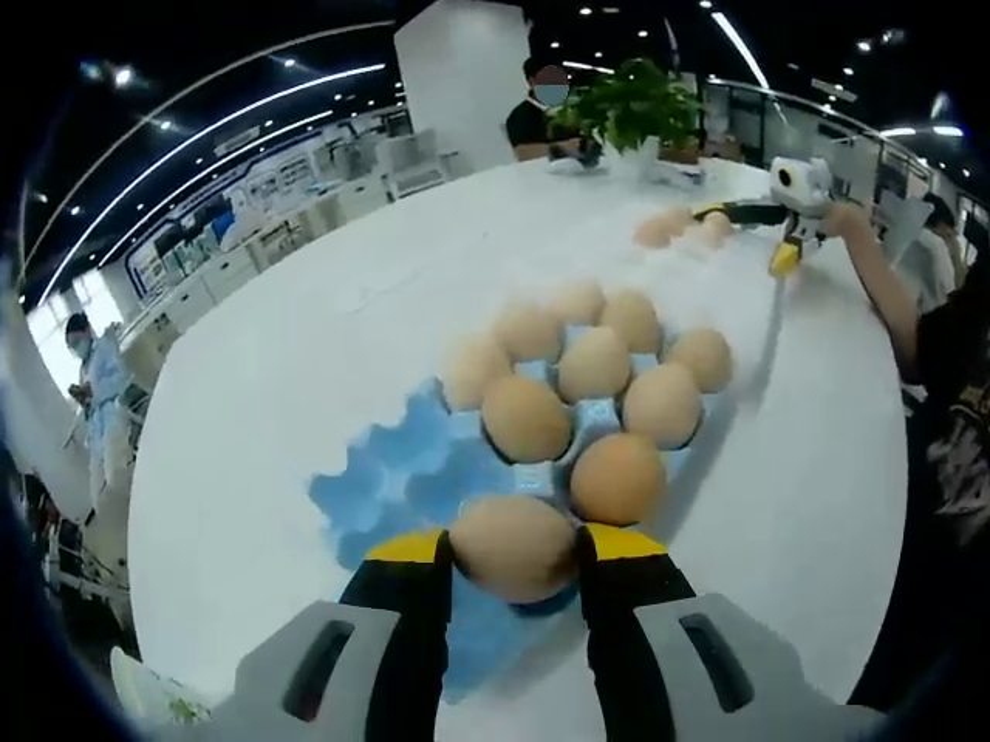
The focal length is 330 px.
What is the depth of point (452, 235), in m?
0.507
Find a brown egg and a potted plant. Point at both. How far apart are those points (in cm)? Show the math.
Brown egg: pixel (528, 424), depth ≈ 15.4 cm
Potted plant: pixel (638, 108), depth ≈ 49.1 cm
Difference in the image plane ≈ 66.4 cm
Depth difference = 49.1 − 15.4 = 33.7 cm
Straight-line distance = √(difference in the image plane² + depth difference²) = √(66.4² + 33.7²) = 74.5 cm
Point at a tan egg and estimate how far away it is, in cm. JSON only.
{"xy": [514, 541], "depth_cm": 9.8}
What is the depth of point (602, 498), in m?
0.119
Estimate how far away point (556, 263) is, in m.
0.301
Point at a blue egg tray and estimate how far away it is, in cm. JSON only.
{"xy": [410, 475], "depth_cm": 15.2}
